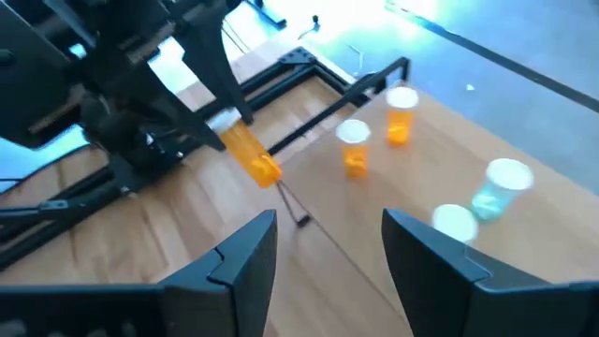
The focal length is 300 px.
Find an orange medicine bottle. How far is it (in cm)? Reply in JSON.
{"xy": [246, 149], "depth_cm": 22.7}
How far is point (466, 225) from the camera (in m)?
0.20
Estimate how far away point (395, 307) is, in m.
0.24
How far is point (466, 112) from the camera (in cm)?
149.6
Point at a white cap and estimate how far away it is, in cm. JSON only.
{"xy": [352, 131], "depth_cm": 26.2}
